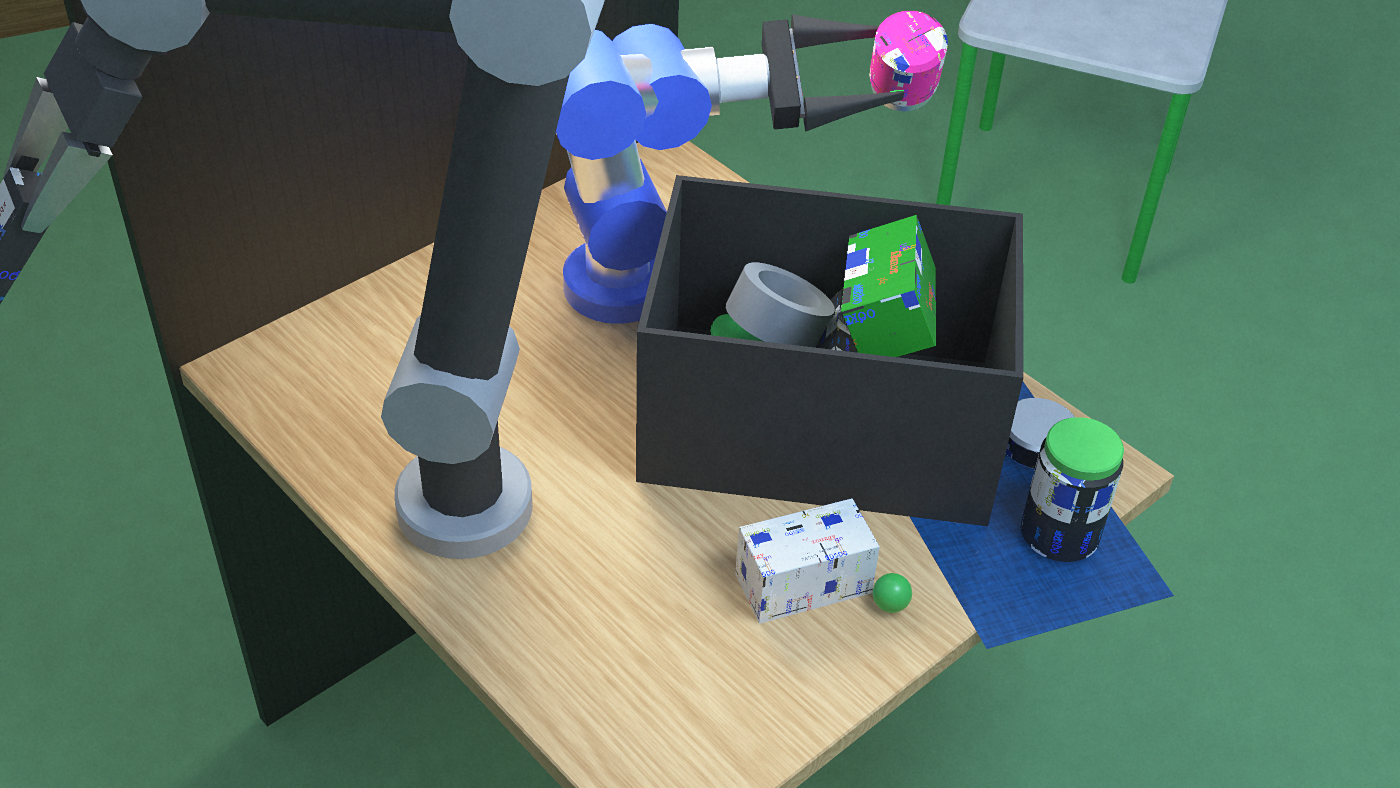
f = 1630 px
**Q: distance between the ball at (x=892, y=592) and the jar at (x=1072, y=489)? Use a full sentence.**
The jar at (x=1072, y=489) lies at a distance from the ball at (x=892, y=592) of about 0.21 metres.

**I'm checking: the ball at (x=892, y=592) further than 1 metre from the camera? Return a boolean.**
true

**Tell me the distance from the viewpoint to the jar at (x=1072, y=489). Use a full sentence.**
The photo places the jar at (x=1072, y=489) at a depth of 1.62 metres.

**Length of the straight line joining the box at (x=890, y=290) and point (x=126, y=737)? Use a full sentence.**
distance from the box at (x=890, y=290) to point (x=126, y=737) is roughly 1.38 metres

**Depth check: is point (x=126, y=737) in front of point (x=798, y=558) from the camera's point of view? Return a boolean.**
false

